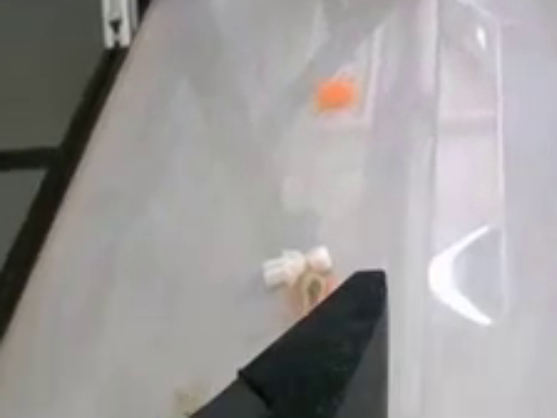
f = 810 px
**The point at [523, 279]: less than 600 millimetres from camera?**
Yes.

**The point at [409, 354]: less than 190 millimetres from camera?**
No.

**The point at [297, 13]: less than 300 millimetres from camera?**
No.

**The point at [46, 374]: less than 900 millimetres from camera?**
Yes.

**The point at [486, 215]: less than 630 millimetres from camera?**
Yes.

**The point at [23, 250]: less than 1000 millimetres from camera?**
Yes.

